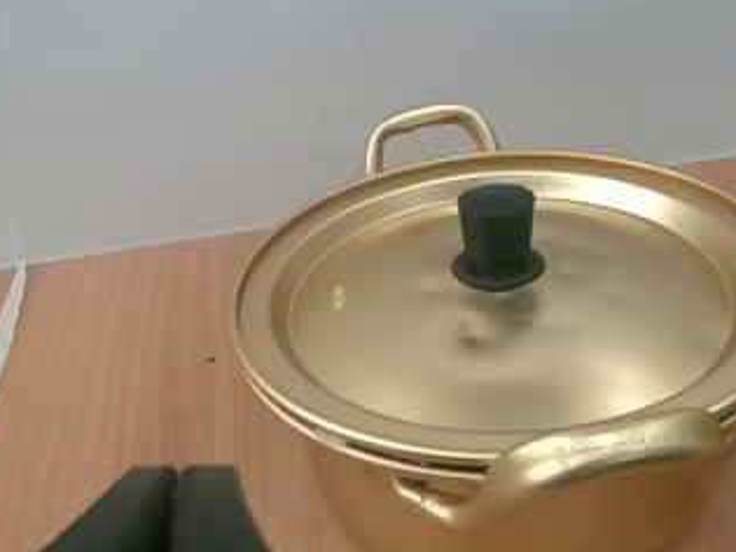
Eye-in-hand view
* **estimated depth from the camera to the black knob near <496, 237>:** 0.274 meters.
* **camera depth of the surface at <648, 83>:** 0.487 meters.
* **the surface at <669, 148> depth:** 0.508 meters.
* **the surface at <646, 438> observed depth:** 0.195 meters.
